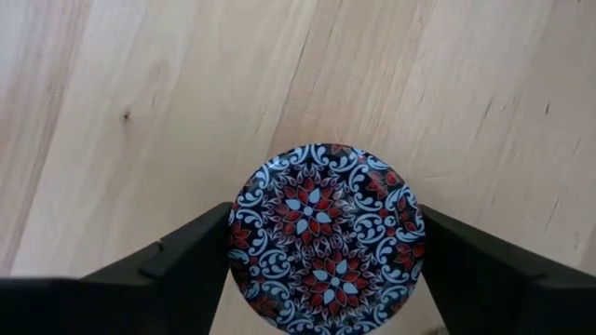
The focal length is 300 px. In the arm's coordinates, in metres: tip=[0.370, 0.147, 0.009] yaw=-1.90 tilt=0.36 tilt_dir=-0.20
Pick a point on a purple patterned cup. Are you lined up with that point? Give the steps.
Purple patterned cup: pixel (326, 236)
Spot straight below the gripper: (326, 218)
Offset right in the picture ≈ 0.000 m
Offset up in the picture ≈ -0.002 m
Picture right, in the arm's axes = (cos(yaw), sin(yaw)) = (cos(-1.90), sin(-1.90)) = (-0.323, -0.946)
Picture up, in the arm's axes = (-sin(yaw), cos(yaw)) = (0.946, -0.323)
Move = offset right × picture right + offset up × picture up = 0.000 × (-0.323, -0.946) + (-0.002) × (0.946, -0.323) = (-0.002, 0.001) m
Target = tip + move = (0.370, 0.147) + (-0.002, 0.001) = (0.368, 0.148) m
Distance to move = √((-0.002)² + 0.001²) = 0.002 m
Lined up (within 0.02 m)? 0.002 < 0.02, so yes
